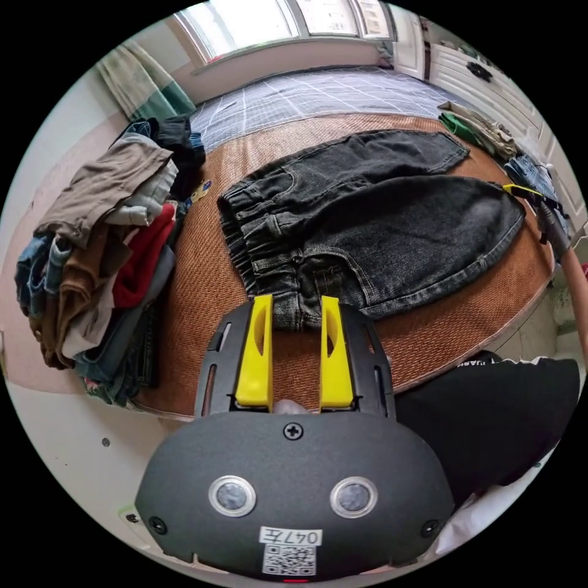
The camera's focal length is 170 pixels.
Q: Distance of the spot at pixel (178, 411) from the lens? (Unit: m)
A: around 0.453 m
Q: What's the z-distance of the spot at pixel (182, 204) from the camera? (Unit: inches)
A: around 25.3 in
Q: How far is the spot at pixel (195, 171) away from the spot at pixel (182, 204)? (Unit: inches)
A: around 13.4 in
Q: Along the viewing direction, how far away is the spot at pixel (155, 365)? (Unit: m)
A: around 0.494 m
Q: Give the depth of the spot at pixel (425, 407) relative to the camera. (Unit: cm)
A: around 32.7 cm
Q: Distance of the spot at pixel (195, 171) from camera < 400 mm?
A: no
